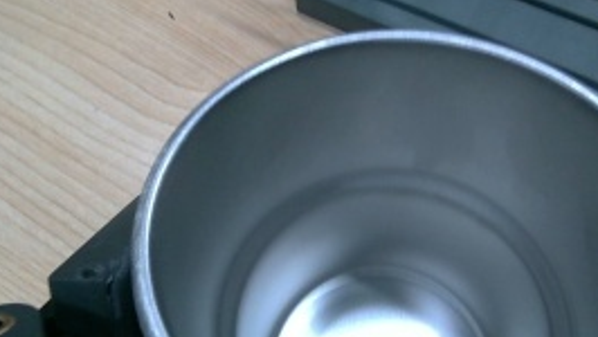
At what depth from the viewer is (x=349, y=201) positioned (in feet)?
0.326

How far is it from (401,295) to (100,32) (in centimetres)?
18.4

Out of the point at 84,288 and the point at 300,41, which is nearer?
the point at 84,288

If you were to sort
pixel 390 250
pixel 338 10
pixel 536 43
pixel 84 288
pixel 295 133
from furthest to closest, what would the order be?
pixel 338 10, pixel 536 43, pixel 390 250, pixel 295 133, pixel 84 288

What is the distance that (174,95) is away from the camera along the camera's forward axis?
0.667 ft

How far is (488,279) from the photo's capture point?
3.80 inches

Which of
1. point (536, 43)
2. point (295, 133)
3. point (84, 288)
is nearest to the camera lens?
point (84, 288)

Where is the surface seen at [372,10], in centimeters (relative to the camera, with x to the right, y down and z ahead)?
(3.1, -6.5, 20.1)

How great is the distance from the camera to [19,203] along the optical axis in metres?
0.181

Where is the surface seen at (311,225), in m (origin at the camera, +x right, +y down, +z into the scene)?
(0.003, 0.012, 0.101)

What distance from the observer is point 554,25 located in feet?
0.583

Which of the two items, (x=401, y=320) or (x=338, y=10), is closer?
(x=401, y=320)

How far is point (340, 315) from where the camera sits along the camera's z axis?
0.114 m

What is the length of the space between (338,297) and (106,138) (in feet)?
0.397

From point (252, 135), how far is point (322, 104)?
13 mm

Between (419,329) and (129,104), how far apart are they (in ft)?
0.481

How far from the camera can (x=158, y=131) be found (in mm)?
194

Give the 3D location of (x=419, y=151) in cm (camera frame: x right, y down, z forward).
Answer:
(2.3, -0.3, 9.1)

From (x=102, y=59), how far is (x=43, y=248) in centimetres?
8.7

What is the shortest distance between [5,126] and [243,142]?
0.159 metres

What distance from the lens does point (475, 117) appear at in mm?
83

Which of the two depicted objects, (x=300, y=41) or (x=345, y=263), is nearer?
(x=345, y=263)

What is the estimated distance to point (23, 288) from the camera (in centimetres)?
16.3
